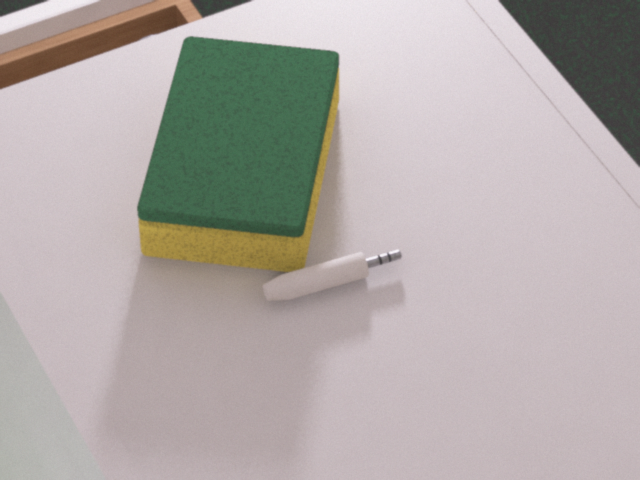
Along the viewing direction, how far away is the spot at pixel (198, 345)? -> 80.1 centimetres.
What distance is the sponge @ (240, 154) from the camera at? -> 82.7 centimetres.
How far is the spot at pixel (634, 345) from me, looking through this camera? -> 80.1 centimetres.
